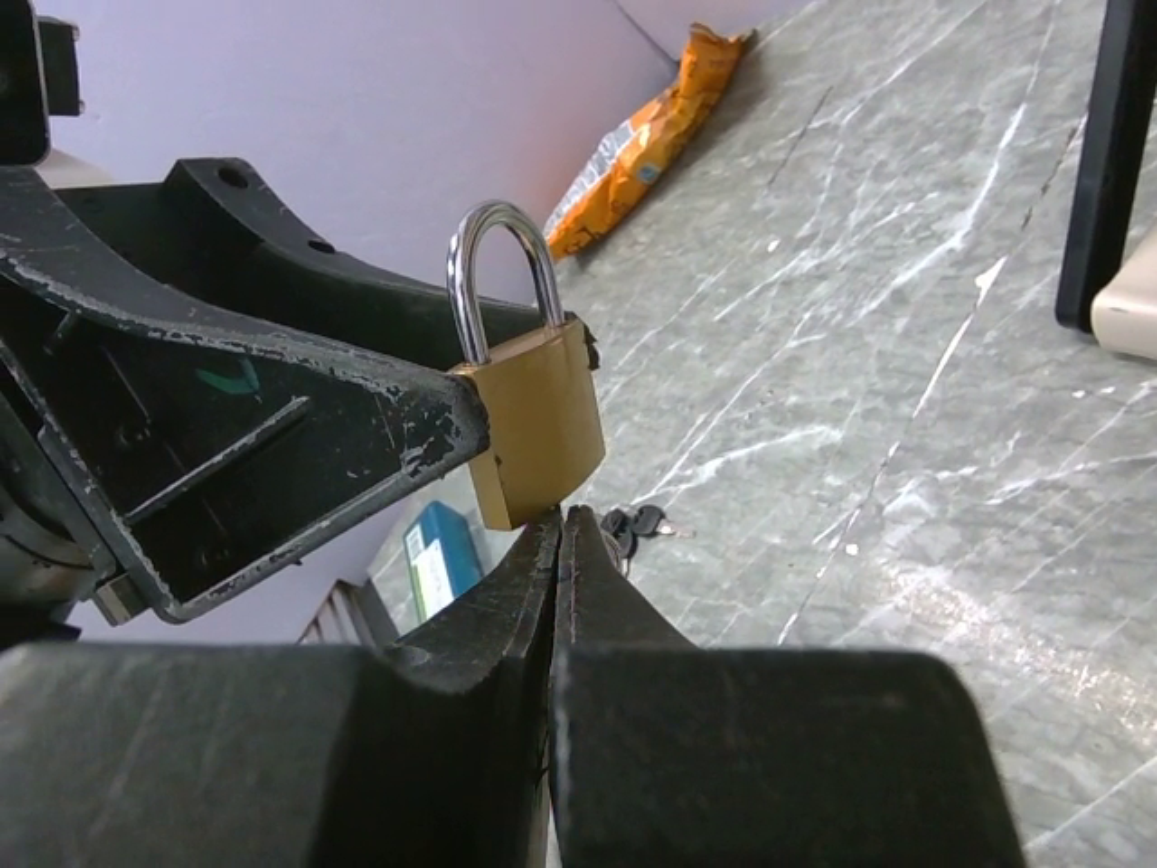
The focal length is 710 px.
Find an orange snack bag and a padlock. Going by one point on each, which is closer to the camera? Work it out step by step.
Orange snack bag: pixel (633, 154), depth ~ 66.0 cm
Padlock: pixel (536, 384), depth ~ 13.0 cm
Depths: 13.0 < 66.0
Closer: padlock
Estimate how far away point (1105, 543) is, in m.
0.274
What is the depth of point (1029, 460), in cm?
31.1
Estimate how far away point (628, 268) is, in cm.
67.1
